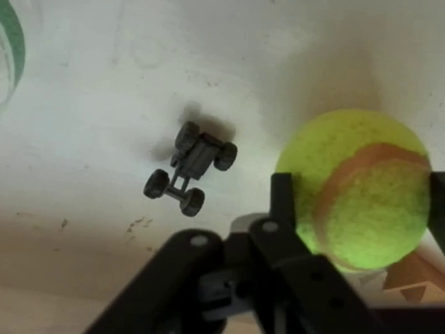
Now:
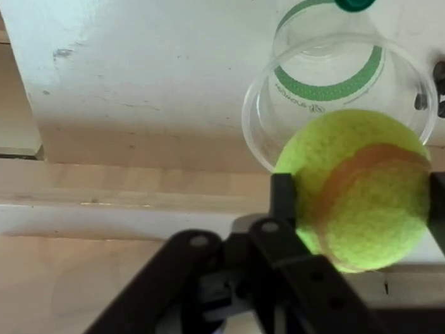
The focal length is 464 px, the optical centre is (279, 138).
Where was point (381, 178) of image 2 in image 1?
moved
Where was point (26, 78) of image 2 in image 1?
out of view
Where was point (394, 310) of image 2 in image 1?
on the gripper
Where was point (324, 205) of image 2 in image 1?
moved
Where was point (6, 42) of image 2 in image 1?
out of view
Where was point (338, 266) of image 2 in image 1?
moved
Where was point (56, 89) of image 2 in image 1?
out of view
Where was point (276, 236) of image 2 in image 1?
on the gripper
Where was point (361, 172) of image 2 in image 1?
moved
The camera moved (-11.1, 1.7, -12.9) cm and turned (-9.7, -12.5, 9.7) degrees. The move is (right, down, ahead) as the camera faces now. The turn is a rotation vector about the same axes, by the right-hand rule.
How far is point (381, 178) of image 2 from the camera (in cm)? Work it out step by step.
Same point in image 1: it moved, so can't triangulate
Depth: about 15.4 cm
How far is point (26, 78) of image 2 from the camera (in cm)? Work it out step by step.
Same point in image 1: out of view, so can't triangulate
Depth: about 33.1 cm
